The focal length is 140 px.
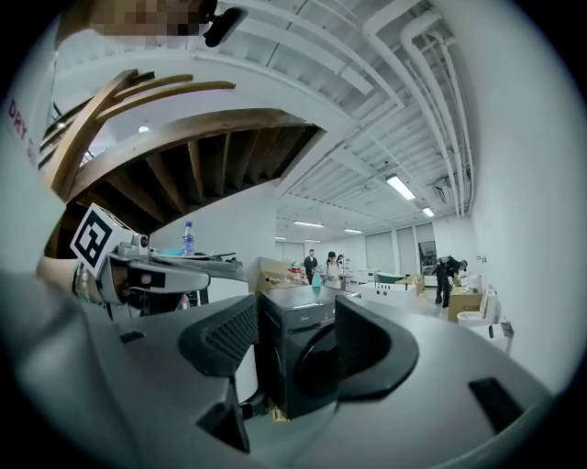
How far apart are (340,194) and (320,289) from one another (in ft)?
8.492

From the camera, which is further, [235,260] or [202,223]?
[202,223]

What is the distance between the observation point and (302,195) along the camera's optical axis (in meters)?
3.289

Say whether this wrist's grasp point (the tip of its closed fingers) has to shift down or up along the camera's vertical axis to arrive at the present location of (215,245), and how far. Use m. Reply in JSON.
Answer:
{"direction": "down", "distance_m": 0.164}

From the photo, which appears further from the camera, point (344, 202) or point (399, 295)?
point (344, 202)

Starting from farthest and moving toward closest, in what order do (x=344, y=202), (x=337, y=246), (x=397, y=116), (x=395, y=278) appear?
(x=337, y=246)
(x=395, y=278)
(x=344, y=202)
(x=397, y=116)

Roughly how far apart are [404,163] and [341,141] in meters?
1.431

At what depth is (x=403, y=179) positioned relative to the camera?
7.567ft

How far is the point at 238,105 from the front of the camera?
0.794 meters

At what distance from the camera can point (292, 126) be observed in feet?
4.012

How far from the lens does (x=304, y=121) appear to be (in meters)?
1.124

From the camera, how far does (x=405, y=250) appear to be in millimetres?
4331

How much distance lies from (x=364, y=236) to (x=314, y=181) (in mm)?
3653

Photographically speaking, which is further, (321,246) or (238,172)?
(321,246)

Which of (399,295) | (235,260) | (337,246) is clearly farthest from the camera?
(337,246)

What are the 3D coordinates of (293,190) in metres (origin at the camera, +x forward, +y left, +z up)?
(3.007, 0.014, 0.884)

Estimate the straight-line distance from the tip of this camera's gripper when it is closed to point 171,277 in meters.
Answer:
0.129

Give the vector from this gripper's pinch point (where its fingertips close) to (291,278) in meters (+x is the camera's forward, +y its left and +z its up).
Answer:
(1.421, 0.032, -0.496)

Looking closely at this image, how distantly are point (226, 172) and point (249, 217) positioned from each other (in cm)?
75.0

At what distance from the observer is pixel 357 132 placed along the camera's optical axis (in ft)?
3.924

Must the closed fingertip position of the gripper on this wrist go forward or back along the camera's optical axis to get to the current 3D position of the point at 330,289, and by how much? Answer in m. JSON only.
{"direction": "forward", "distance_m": 0.966}

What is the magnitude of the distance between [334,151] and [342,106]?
0.523 metres

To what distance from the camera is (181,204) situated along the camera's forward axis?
1.343 m

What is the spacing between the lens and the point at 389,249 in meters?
4.423

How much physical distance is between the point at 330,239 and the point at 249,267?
4.868m

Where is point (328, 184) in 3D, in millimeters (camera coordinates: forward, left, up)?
(2765, -711, 944)
